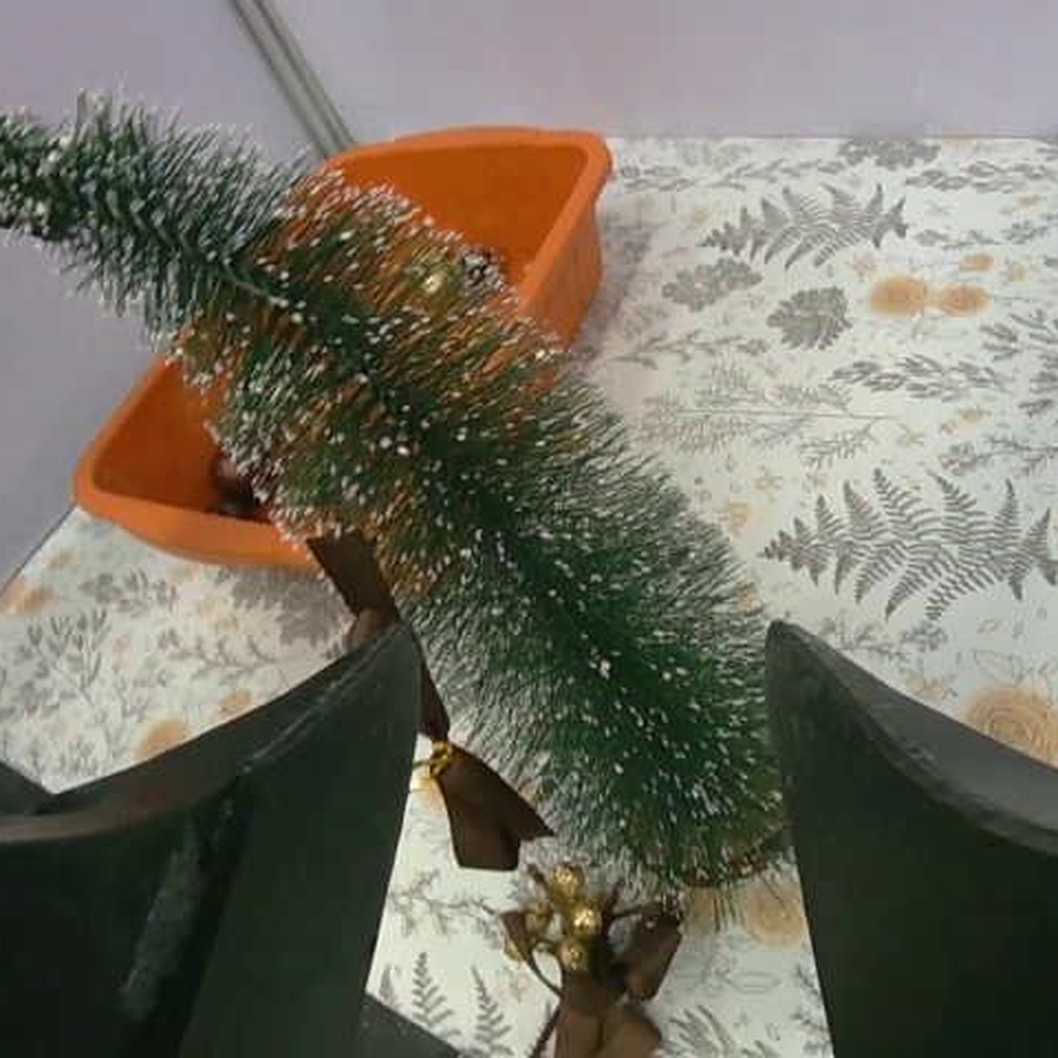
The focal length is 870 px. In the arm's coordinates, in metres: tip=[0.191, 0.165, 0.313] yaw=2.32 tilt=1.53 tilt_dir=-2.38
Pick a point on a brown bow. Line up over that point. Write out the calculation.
Brown bow: pixel (468, 794)
Spot straight below the gripper: (815, 977)
Gap right in the image ~ -0.073 m
Gap up in the image ~ 0.020 m
Image right, in the arm's axes = (cos(yaw), sin(yaw)) = (cos(2.32), sin(2.32)) = (-0.681, 0.732)
Image up, in the arm's axes = (-sin(yaw), cos(yaw)) = (-0.732, -0.681)
Move = gap right * image right + gap up * image up = -0.073 * (-0.681, 0.732) + 0.020 * (-0.732, -0.681) = (0.035, -0.067) m
Target = tip + move = (0.191, 0.165) + (0.035, -0.067) = (0.226, 0.098) m
Length of the move = sqrt(0.035**2 + (-0.067)**2) = 0.076 m
Lined up to begin with (within 0.02 m)? 0.076 >= 0.02, so no
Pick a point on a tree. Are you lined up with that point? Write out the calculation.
Tree: pixel (479, 497)
Spot straight below the gripper: (815, 977)
Gap right in the image ~ -0.040 m
Gap up in the image ~ 0.069 m
Image right, in the arm's axes = (cos(yaw), sin(yaw)) = (cos(2.32), sin(2.32)) = (-0.681, 0.732)
Image up, in the arm's axes = (-sin(yaw), cos(yaw)) = (-0.732, -0.681)
Move = gap right * image right + gap up * image up = -0.040 * (-0.681, 0.732) + 0.069 * (-0.732, -0.681) = (-0.023, -0.076) m
Target = tip + move = (0.191, 0.165) + (-0.023, -0.076) = (0.168, 0.089) m
Length of the move = sqrt((-0.023)**2 + (-0.076)**2) = 0.079 m
Lined up (within 0.02 m)? 0.079 >= 0.02, so no
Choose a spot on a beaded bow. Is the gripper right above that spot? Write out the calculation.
Beaded bow: pixel (589, 948)
Spot straight below the gripper: (815, 977)
Gap right in the image ~ -0.077 m
Gap up in the image ~ 0.002 m
Image right, in the arm's axes = (cos(yaw), sin(yaw)) = (cos(2.32), sin(2.32)) = (-0.681, 0.732)
Image up, in the arm's axes = (-sin(yaw), cos(yaw)) = (-0.732, -0.681)
Move = gap right * image right + gap up * image up = -0.077 * (-0.681, 0.732) + 0.002 * (-0.732, -0.681) = (0.051, -0.058) m
Target = tip + move = (0.191, 0.165) + (0.051, -0.058) = (0.242, 0.107) m
Length of the move = sqrt(0.051**2 + (-0.058)**2) = 0.077 m
Lined up (within 0.02 m)? 0.077 >= 0.02, so no
